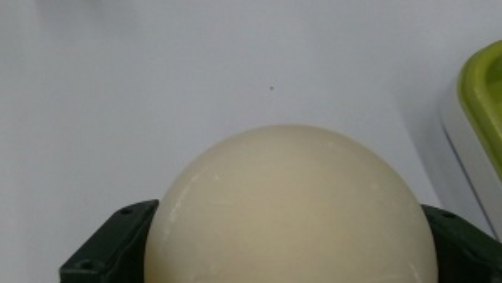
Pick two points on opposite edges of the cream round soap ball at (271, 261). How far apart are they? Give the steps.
True span ≈ 6.1 cm
Endpoints: (146, 261), (434, 261)
Span in the image = 434 − 146 = 288 px
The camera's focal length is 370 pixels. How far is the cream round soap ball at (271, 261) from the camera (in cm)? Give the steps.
Depth = focal length × true span ÷ span in the image = 370 × 6.1 ÷ 288 = 7.8 cm
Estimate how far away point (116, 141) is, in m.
0.20
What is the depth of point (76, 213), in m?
0.19
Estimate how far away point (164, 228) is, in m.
0.08
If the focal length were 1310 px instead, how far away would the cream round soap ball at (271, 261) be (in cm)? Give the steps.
Depth = focal length × true span ÷ span in the image = 1310 × 6.1 ÷ 288 = 27.7 cm
